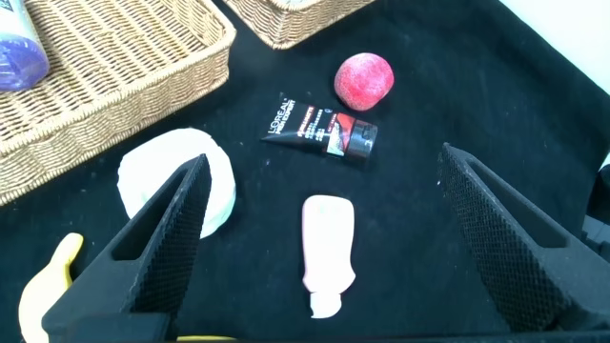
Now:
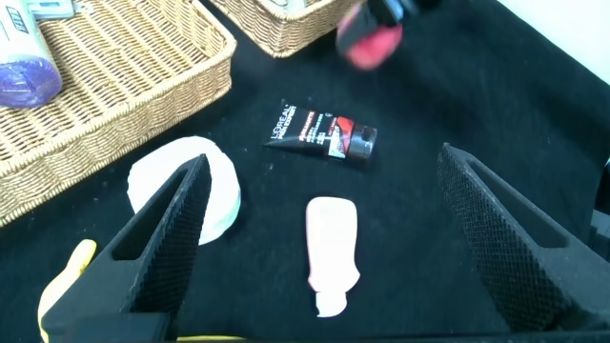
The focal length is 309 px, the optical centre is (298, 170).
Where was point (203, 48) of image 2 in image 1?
[200, 35]
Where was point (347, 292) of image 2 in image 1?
[342, 294]
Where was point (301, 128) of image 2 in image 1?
[300, 123]
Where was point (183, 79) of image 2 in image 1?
[179, 68]
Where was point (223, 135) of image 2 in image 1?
[219, 128]
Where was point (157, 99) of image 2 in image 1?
[151, 88]
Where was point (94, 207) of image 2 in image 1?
[82, 199]
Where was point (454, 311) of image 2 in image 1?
[448, 313]
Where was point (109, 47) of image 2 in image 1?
[100, 30]
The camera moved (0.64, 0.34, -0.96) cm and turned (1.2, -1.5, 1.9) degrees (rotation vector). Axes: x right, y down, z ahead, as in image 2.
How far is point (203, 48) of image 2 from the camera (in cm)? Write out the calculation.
Same point in image 1: (200, 35)
Lens distortion: small
Corrected for the turn = (200, 35) rotated by (-1.2, 1.5, -1.9) degrees = (205, 47)
Disparity in x = 205 - 203 = 2 px, too small to triangulate
Estimated depth ≈ 38.5 cm
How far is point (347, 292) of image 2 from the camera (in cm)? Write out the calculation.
Same point in image 1: (342, 294)
Lens distortion: small
Corrected for the turn = (342, 294) rotated by (-1.2, 1.5, -1.9) degrees = (355, 300)
Disparity in x = 355 - 347 = 8 px, too small to triangulate
Estimated depth ≈ 31.4 cm
